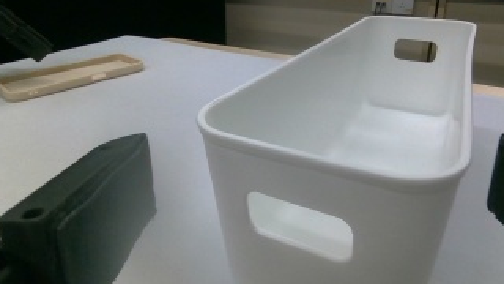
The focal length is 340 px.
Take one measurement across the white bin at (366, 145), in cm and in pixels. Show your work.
Physical span ≈ 8.8 cm
Edges: (208, 163), (468, 163)
Span in the image = 468 - 208 = 260 px
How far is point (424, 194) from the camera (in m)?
0.10
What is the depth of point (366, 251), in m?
0.11
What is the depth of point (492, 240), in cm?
21.0
